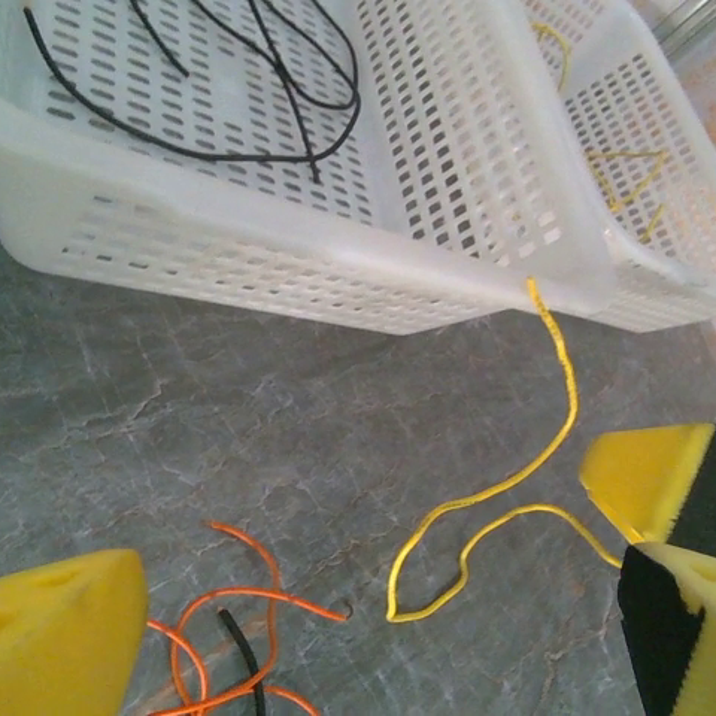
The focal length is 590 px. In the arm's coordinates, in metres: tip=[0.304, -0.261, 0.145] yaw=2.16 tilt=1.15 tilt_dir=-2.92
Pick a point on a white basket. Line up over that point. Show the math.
White basket: at (458, 194)
Spot straight below the gripper: (121, 652)
Offset right in the image ≈ 0.114 m
Offset up in the image ≈ 0.230 m
Image right, in the arm's axes = (cos(yaw), sin(yaw)) = (cos(2.16), sin(2.16)) = (-0.556, 0.831)
Image up, in the arm's axes = (-sin(yaw), cos(yaw)) = (-0.831, -0.556)
Move = offset right * image right + offset up * image up = 0.114 * (-0.556, 0.831) + 0.230 * (-0.831, -0.556) = (-0.255, -0.033) m
Goal = tip + move = (0.304, -0.261) + (-0.255, -0.033) = (0.049, -0.294) m
Distance to move = sqrt((-0.255)^2 + (-0.033)^2) = 0.257 m
Lined up already (within 0.02 m)? 0.257 >= 0.02, so no
